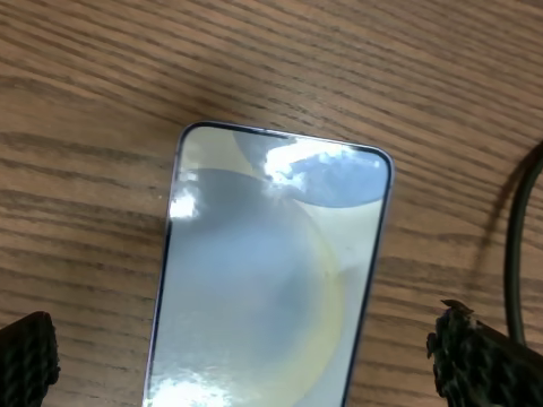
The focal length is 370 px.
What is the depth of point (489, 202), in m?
0.14
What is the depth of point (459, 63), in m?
0.13
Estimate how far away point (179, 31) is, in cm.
12.6
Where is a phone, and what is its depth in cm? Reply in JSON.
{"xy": [277, 199], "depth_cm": 13.0}
